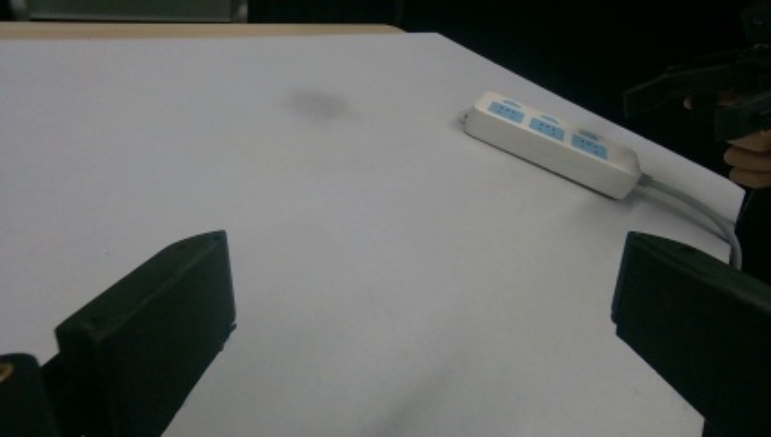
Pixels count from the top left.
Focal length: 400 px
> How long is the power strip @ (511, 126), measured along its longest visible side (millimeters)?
~163 millimetres
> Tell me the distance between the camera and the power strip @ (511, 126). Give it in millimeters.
~373 millimetres
